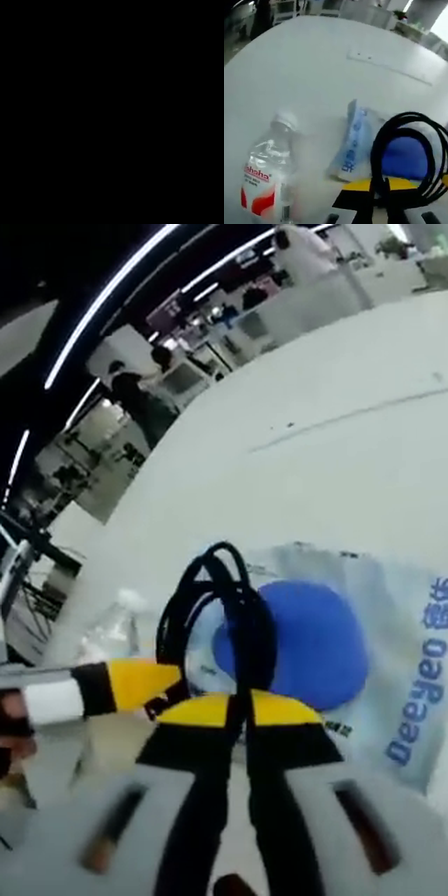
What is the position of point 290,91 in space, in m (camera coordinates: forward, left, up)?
(0.215, 0.086, 0.038)

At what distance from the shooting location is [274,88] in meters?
0.22

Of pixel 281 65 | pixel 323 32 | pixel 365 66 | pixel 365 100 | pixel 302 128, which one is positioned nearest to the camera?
pixel 302 128

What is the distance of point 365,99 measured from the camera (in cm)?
22.0

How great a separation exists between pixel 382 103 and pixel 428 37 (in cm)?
302.2

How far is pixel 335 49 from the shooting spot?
13.08 inches

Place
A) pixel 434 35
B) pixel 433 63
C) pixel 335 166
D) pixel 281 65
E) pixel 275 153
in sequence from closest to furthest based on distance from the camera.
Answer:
pixel 275 153, pixel 335 166, pixel 281 65, pixel 433 63, pixel 434 35

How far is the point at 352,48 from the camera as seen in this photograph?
1.150 ft

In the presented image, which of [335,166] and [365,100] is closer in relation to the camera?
[335,166]

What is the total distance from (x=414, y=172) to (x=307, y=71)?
273mm

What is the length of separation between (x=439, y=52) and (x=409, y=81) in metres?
2.77

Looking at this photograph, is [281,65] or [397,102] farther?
[281,65]

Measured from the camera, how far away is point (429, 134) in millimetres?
169

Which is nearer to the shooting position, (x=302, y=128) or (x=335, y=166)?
(x=335, y=166)

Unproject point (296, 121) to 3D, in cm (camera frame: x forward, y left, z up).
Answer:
(18.0, 6.1, -1.2)

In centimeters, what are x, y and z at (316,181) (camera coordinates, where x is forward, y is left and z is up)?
(13.2, 2.9, -8.2)

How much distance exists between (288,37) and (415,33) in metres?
3.11

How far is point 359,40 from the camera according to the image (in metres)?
0.42

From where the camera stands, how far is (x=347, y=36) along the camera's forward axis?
1.385 feet

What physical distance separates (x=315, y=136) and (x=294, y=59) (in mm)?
218

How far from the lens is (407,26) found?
2212 mm

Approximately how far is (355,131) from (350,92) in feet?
0.31

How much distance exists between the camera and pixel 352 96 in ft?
0.73
